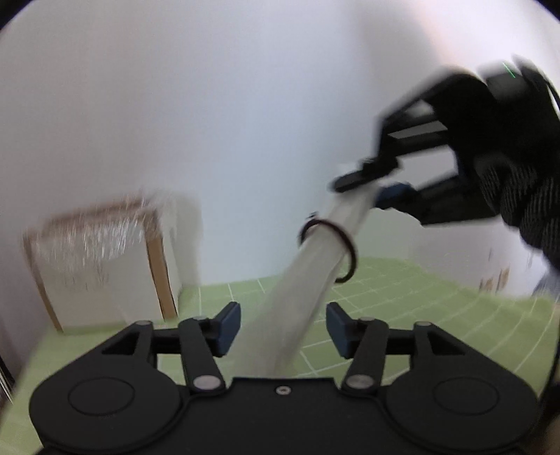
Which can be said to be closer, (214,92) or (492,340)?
(492,340)

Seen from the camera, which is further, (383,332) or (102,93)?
(102,93)

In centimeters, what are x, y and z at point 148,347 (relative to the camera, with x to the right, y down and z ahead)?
(-4.4, 3.7, 7.1)

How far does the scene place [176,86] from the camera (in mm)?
327

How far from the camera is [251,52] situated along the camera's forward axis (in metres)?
0.354

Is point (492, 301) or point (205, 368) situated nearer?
point (205, 368)

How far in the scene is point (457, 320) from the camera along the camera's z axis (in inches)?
10.57

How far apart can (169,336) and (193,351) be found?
0.063 ft

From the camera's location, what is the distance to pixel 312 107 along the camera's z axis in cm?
41.1

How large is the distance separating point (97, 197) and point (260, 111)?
287mm

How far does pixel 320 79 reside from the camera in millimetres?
406

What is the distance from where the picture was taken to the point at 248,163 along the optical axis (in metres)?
0.393

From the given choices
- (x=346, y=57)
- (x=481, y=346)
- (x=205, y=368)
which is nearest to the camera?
(x=205, y=368)

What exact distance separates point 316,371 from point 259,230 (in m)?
0.253

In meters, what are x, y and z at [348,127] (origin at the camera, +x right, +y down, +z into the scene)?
(0.119, -0.195, 0.440)

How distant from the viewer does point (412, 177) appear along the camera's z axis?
20.01 inches

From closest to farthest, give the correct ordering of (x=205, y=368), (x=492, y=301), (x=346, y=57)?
(x=205, y=368), (x=492, y=301), (x=346, y=57)

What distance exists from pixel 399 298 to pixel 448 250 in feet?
1.217

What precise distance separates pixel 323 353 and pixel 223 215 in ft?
0.823

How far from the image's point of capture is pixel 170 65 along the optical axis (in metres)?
0.315

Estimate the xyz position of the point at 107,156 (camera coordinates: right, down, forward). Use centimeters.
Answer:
(-26.1, -11.6, 31.1)

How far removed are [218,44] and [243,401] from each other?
455 millimetres

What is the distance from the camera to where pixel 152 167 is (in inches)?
13.39
